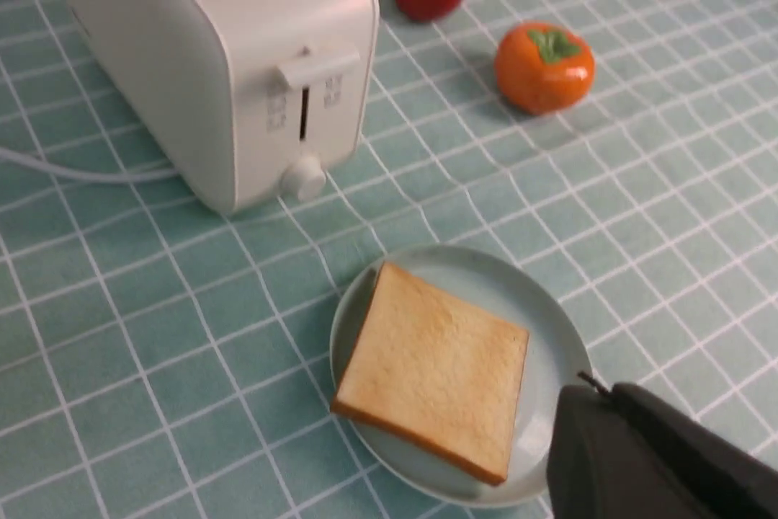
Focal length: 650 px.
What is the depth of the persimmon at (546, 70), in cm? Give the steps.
Physical size ≈ 8.1 cm
Edges: (496, 54), (590, 85)
Apparent size = √((590 - 496)² + (85 - 54)²) = 99 px
Depth = focal length · physical size / apparent size = 650 · 8.1 / 99 = 53.2 cm
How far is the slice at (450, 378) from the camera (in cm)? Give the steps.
Physical size ≈ 10.3 cm
Edges: (359, 335), (516, 409)
Apparent size = √((516 - 359)² + (409 - 335)²) = 174 px
Depth = focal length · physical size / apparent size = 650 · 10.3 / 174 = 38.5 cm
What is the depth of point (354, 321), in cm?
41.5
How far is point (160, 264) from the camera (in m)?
0.446
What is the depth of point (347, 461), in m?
0.402
